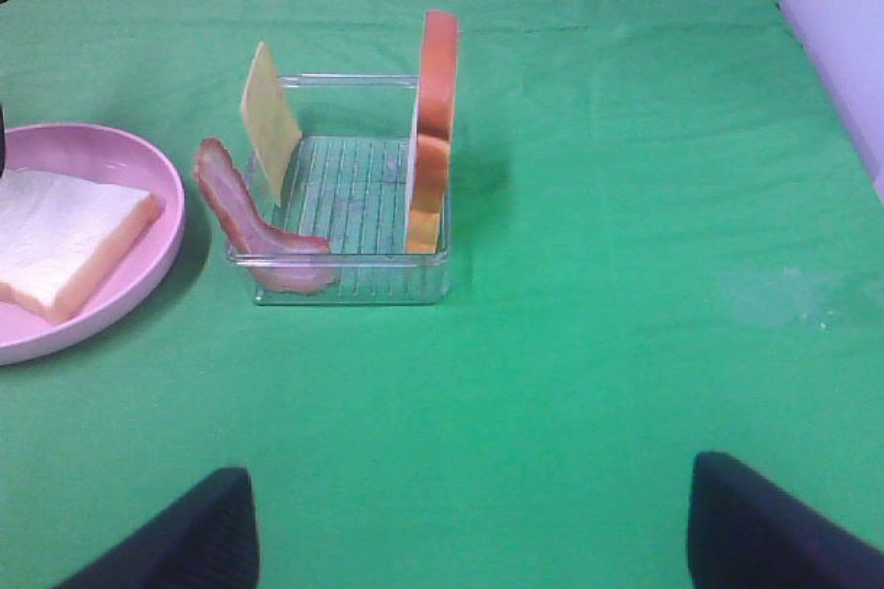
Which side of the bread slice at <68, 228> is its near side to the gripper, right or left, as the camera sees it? right
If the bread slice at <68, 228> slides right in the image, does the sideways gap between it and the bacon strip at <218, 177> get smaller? yes
